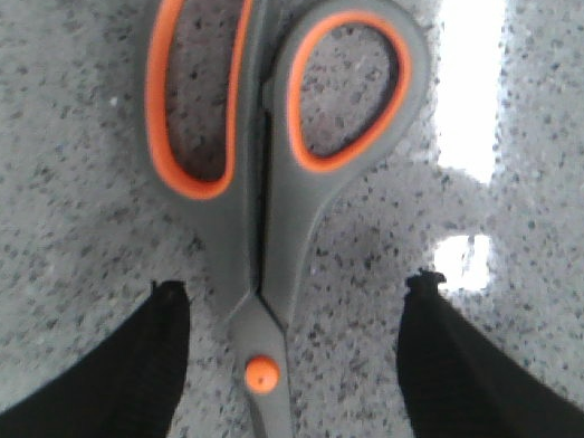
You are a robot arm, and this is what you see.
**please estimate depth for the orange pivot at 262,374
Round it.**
From where the picture was taken, the orange pivot at 262,374 is about 6 inches away.

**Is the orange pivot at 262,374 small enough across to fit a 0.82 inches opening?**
Yes.

